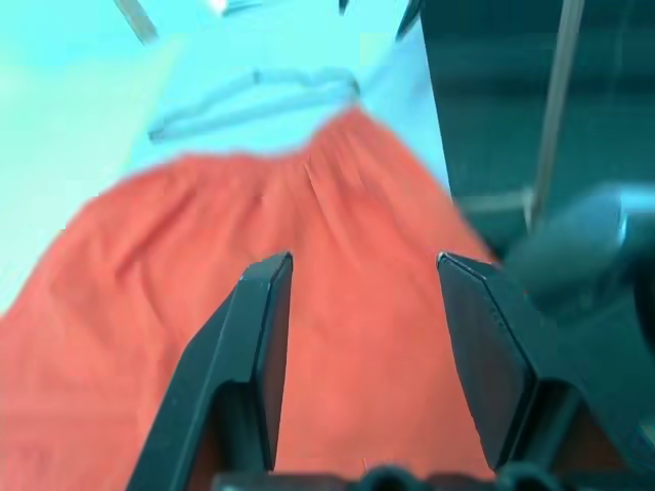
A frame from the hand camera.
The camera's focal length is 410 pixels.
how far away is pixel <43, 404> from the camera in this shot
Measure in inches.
I'd estimate 12.9 in.

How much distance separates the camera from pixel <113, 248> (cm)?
Maybe 39.8 cm.

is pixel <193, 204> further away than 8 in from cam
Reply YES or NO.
YES

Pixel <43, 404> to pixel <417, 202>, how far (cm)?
34.1 cm or so.

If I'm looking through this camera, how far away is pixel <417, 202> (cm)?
That's 29.7 cm.

